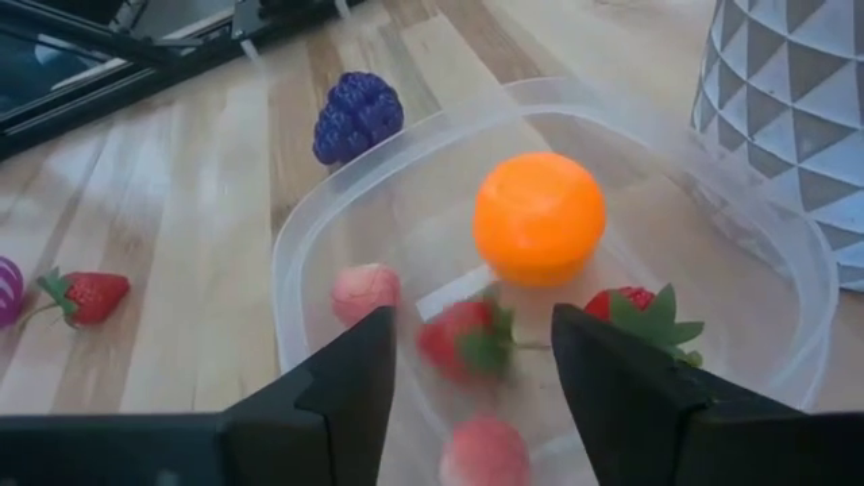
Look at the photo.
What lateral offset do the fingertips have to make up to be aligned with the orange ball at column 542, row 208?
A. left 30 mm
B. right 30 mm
B
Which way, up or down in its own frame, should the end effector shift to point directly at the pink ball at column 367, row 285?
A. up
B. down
B
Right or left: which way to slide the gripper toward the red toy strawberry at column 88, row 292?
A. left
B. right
A
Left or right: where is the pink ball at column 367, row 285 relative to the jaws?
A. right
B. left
B
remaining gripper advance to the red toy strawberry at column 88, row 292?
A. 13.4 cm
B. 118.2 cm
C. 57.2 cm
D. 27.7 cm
A
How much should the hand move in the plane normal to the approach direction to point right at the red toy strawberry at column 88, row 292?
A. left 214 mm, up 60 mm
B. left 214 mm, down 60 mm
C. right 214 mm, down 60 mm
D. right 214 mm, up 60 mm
B
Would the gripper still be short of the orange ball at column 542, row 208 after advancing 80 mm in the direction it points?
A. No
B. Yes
A
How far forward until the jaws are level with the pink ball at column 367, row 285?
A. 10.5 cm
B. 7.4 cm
B
